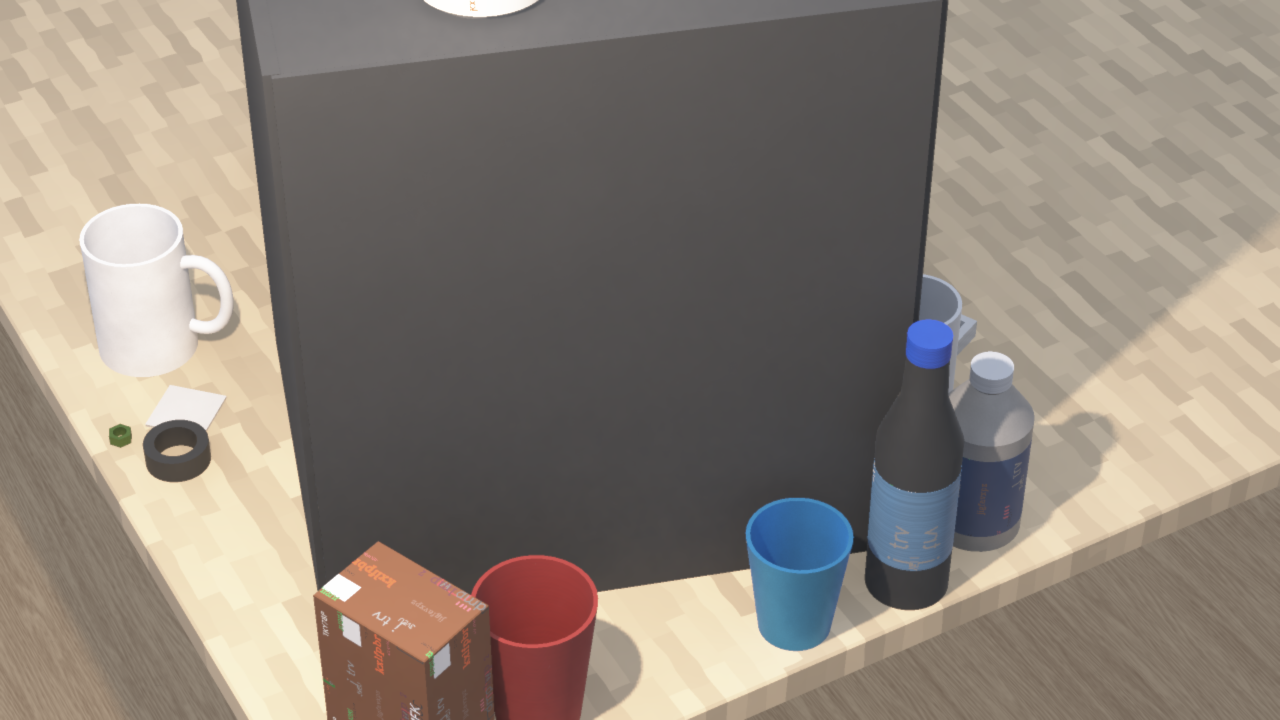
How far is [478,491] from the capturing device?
178.5 cm

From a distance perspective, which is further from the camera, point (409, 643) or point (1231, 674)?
point (1231, 674)

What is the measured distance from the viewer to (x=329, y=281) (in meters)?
1.641

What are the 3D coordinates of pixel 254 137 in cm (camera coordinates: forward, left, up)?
(188.1, 27.6, 15.9)

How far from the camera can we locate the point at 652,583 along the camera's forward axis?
1879mm

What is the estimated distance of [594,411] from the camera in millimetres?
1760

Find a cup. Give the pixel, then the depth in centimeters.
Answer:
(539, 616), 177.4 centimeters

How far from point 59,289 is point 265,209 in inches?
13.66

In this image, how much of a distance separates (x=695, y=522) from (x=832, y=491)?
10.0 centimetres

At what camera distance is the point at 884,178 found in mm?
1682

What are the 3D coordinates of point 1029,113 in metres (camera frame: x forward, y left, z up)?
(2.316, -0.343, 0.217)

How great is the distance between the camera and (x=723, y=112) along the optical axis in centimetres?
162.0

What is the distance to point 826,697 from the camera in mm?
2962

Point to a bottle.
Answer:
(991,454)

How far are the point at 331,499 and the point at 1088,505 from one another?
22.33 inches

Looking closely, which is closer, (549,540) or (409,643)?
(409,643)

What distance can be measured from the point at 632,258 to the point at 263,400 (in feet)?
1.507

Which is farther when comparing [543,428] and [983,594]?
[983,594]

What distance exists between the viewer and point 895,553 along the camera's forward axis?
1827 mm
